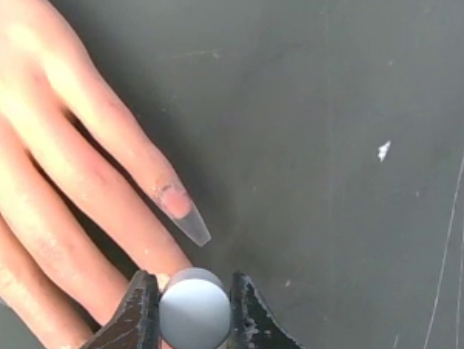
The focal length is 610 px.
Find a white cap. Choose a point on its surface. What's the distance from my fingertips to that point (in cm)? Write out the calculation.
Where the fingertips would meet: pixel (202, 286), depth ≈ 14.9 cm
White cap: pixel (195, 308), depth ≈ 12.2 cm
Forward = object depth - fingertip depth = 12.2 - 14.9 = -2.7 cm
Right of the fingertips ≈ -0.1 cm
Down from the fingertips ≈ 0.1 cm
Total distance = √(forward² + right² + down²) = √((-2.7)² + (-0.1)² + 0.1²) = 2.7 cm
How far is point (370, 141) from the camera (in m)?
0.193
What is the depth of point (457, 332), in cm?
18.0
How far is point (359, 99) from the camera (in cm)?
19.6
